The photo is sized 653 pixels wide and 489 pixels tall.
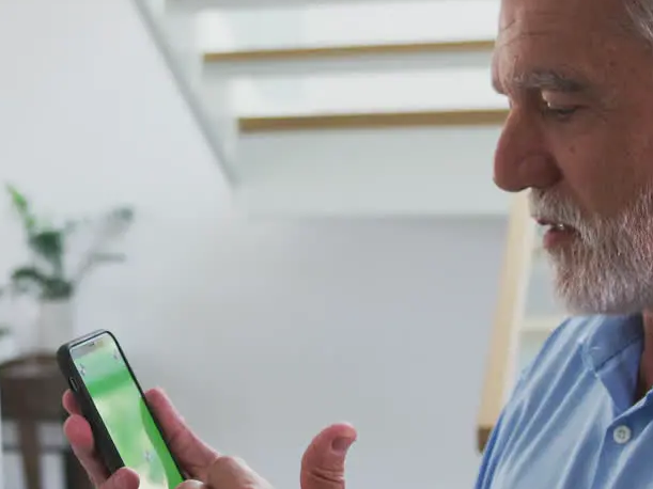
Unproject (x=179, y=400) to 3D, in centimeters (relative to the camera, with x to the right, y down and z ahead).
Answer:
(-43, 46, 391)

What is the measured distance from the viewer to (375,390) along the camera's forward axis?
12.3 feet

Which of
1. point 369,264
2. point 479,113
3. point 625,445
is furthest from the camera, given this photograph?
point 369,264

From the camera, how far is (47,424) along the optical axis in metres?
3.89

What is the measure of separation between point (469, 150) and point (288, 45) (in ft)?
1.66

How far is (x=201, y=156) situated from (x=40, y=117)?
0.51 meters

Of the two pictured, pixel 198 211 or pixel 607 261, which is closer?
pixel 607 261

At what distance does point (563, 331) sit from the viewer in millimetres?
1157

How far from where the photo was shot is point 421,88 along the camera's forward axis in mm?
3699

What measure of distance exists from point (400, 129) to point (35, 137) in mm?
1219

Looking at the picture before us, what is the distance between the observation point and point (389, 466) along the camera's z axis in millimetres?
3759

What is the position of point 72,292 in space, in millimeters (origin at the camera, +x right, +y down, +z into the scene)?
(-712, 133, 3718)

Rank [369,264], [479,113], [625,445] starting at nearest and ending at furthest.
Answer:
[625,445] → [479,113] → [369,264]

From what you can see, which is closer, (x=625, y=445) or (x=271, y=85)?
(x=625, y=445)

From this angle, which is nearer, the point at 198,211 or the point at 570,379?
the point at 570,379

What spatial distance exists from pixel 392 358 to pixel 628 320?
2.67 m

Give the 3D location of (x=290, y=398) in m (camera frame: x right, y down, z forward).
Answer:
(-0.10, 0.44, 3.81)

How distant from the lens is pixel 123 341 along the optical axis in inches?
153

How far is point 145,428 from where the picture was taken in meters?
1.00

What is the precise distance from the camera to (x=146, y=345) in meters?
3.89

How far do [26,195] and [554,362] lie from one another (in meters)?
3.00

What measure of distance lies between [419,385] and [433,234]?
0.42 m

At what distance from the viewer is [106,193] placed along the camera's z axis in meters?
3.84
